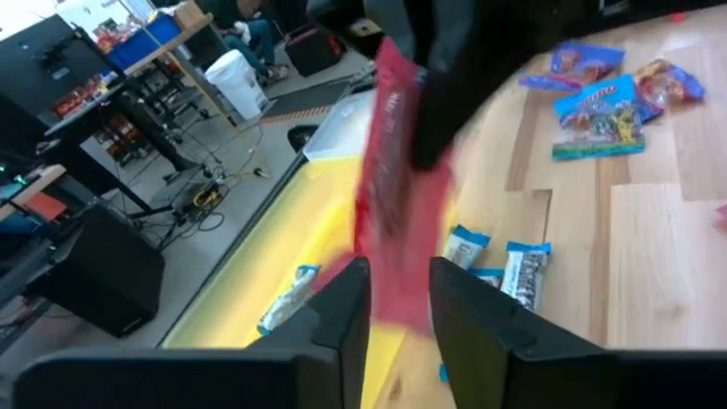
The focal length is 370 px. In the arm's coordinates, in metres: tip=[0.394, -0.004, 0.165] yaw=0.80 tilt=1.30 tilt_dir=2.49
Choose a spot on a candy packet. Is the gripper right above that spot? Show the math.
Candy packet: pixel (466, 244)
Spot straight below the gripper: below the image
Error right in the image ≈ 0.014 m
Error up in the image ≈ 0.150 m
Image right, in the arm's axes = (cos(yaw), sin(yaw)) = (cos(0.80), sin(0.80)) = (0.697, 0.717)
Image up, in the arm's axes = (-sin(yaw), cos(yaw)) = (-0.717, 0.697)
Move = error right * image right + error up * image up = 0.014 * (0.697, 0.717) + 0.150 * (-0.717, 0.697) = (-0.098, 0.115) m
Goal = tip + move = (0.394, -0.004) + (-0.098, 0.115) = (0.296, 0.111) m
Distance to move = sqrt((-0.098)^2 + 0.115^2) = 0.151 m
Lined up (within 0.02 m)? 0.151 >= 0.02, so no
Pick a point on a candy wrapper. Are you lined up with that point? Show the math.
Candy wrapper: pixel (599, 115)
Spot straight below the gripper: below the image
Error right in the image ≈ 0.169 m
Error up in the image ≈ 0.256 m
Image right, in the arm's axes = (cos(yaw), sin(yaw)) = (cos(0.80), sin(0.80)) = (0.697, 0.717)
Image up, in the arm's axes = (-sin(yaw), cos(yaw)) = (-0.717, 0.697)
Move = error right * image right + error up * image up = 0.169 * (0.697, 0.717) + 0.256 * (-0.717, 0.697) = (-0.066, 0.300) m
Goal = tip + move = (0.394, -0.004) + (-0.066, 0.300) = (0.328, 0.296) m
Distance to move = sqrt((-0.066)^2 + 0.300^2) = 0.307 m
Lined up (within 0.02 m)? 0.307 >= 0.02, so no
